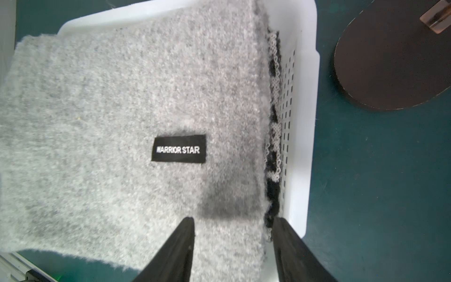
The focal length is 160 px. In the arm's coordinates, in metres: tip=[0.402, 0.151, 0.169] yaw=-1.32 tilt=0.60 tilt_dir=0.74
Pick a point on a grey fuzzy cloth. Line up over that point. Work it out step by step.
Grey fuzzy cloth: pixel (171, 75)
Spot straight below the gripper: (242, 215)
Offset right in the picture ~ -0.053 m
Offset up in the picture ~ 0.099 m
Picture right, in the arm's axes = (cos(yaw), sin(yaw)) = (cos(-1.32), sin(-1.32)) = (0.248, -0.969)
Picture up, in the arm's axes = (-sin(yaw), cos(yaw)) = (0.969, 0.248)
Move = offset right * picture right + offset up * picture up = -0.053 * (0.248, -0.969) + 0.099 * (0.969, 0.248) = (0.083, 0.076) m
Goal = tip + move = (0.402, 0.151) + (0.083, 0.076) = (0.485, 0.227) m
Distance to move = sqrt(0.083**2 + 0.076**2) = 0.113 m
Lined up before moving (within 0.02 m)? 0.113 >= 0.02, so no
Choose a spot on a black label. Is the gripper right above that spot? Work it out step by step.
Black label: pixel (180, 149)
Spot straight below the gripper: (242, 215)
Offset right in the picture ~ -0.044 m
Offset up in the picture ~ 0.045 m
Picture right, in the arm's axes = (cos(yaw), sin(yaw)) = (cos(-1.32), sin(-1.32)) = (0.248, -0.969)
Picture up, in the arm's axes = (-sin(yaw), cos(yaw)) = (0.969, 0.248)
Move = offset right * picture right + offset up * picture up = -0.044 * (0.248, -0.969) + 0.045 * (0.969, 0.248) = (0.033, 0.054) m
Goal = tip + move = (0.402, 0.151) + (0.033, 0.054) = (0.435, 0.205) m
Distance to move = sqrt(0.033**2 + 0.054**2) = 0.063 m
Lined up (within 0.02 m)? 0.063 >= 0.02, so no
